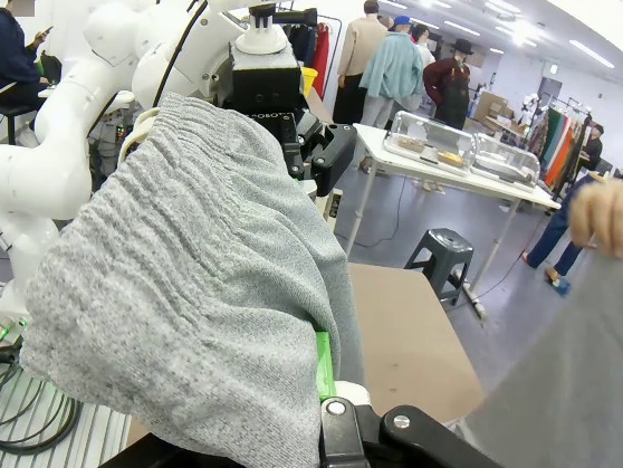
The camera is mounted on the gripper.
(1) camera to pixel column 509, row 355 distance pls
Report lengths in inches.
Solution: 82.3
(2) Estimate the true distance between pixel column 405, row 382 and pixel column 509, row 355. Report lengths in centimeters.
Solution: 180.5
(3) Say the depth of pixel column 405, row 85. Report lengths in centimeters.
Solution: 364.4
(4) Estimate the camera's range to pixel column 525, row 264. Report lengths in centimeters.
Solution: 317.0
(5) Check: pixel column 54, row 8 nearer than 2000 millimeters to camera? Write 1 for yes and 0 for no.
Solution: 0
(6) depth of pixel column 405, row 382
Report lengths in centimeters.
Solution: 65.2
